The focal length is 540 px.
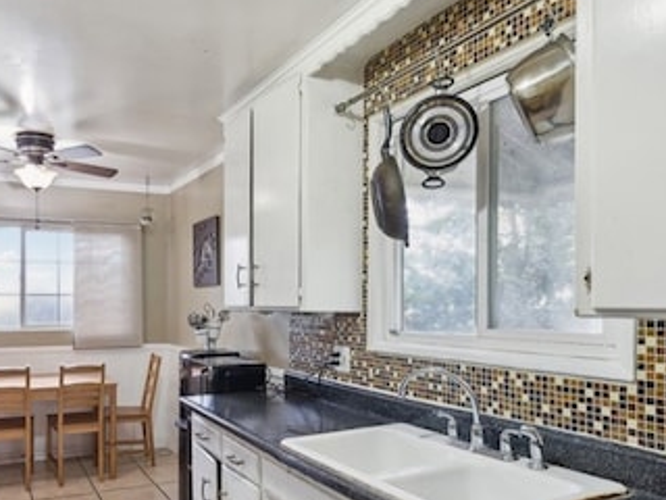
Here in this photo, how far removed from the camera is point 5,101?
2.73 m

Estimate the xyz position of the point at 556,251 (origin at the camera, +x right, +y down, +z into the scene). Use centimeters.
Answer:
(66, 2, 190)

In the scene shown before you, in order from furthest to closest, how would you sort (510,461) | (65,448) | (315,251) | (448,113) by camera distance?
1. (65,448)
2. (315,251)
3. (448,113)
4. (510,461)

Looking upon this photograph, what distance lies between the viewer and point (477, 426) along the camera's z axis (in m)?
1.82

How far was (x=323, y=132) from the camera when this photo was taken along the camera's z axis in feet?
8.19

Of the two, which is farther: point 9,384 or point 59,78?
point 9,384

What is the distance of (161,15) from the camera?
6.94ft

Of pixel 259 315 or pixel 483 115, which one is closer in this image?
pixel 483 115

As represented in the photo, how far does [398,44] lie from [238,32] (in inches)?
26.0

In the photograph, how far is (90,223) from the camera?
4.48 meters

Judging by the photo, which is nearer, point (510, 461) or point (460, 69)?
point (510, 461)

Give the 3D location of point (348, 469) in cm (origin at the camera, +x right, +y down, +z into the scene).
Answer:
(4, 62, 151)

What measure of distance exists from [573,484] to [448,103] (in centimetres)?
123

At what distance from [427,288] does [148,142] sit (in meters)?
2.39

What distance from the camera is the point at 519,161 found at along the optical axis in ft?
6.72

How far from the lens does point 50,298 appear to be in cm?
437

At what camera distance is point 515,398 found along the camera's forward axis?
72.4 inches

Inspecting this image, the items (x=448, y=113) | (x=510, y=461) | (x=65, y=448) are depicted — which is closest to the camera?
(x=510, y=461)

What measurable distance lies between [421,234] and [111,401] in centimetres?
286

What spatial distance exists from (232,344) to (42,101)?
1991 mm

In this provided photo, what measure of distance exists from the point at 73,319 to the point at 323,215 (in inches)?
117

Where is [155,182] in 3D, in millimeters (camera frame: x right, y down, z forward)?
(-1672, -628, 4858)

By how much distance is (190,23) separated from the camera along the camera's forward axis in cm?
220
